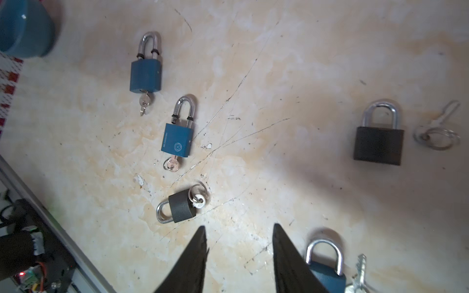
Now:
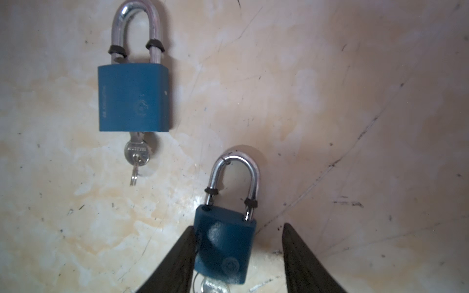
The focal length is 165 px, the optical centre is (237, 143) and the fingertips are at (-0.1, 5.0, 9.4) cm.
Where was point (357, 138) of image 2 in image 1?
[238, 86]
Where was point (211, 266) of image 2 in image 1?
[168, 146]
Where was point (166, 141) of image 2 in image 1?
[158, 95]
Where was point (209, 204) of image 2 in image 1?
[173, 122]
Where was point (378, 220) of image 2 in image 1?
[247, 125]
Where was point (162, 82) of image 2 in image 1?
[157, 68]
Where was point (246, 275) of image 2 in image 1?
[188, 155]
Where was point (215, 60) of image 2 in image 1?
[180, 56]
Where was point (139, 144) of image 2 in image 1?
[145, 96]
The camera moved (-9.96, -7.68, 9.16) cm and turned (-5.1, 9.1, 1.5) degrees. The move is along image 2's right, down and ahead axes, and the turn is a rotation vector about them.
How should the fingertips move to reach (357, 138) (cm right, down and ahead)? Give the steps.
Match in image 1: (238, 86)
Lens distortion: small
Without the rotation = (238, 86) rotated by (5.1, -9.1, -1.5) degrees = (209, 68)
Disparity in x = 209 - 357 = -148 px
Pixels from centre = 209 - 237 = -28 px
Depth = (focal length * move right - pixels from centre * move ahead) / disparity = (165 * (-9.96) - (-28) * 9.16) / (-148) = (-1643.4 - (-256.48)) / (-148) = -1386.92 / (-148) = 9.4 cm
Right of the camera = (x - centre x) * depth / focal length = (357 - 237) * 9.4 / 165 = 6.8 cm
Down from the camera = (y - centre y) * depth / focal length = (138 - 143) * 9.4 / 165 = -0.3 cm
Offset = (right, down, depth) - fingertips = (6.8, -0.3, 9.4) - (-0.1, 5.0, 9.4) = (6.9, -5.3, 0.0) cm
Between the fingers? no
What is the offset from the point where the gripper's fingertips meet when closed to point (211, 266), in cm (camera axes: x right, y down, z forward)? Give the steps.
Match in image 1: (168, 146)
Lens distortion: small
Without the rotation = (168, 146) rotated by (5.1, -9.1, -1.5) degrees = (134, 133)
Disparity in y = 133 - 266 = -133 px
Pixels from centre = 133 - 143 = -10 px
Depth = (focal length * move down - pixels from centre * move ahead) / disparity = (165 * (-7.68) - (-10) * 9.16) / (-133) = (-1267.2 - (-91.6)) / (-133) = -1175.6 / (-133) = 8.8 cm
Right of the camera: about -1.4 cm
Down from the camera: about 6.2 cm
Offset = (right, down, depth) - fingertips = (-1.4, 6.2, 8.8) - (-0.1, 5.0, 9.4) = (-1.3, 1.2, -0.6) cm
Between the fingers? yes
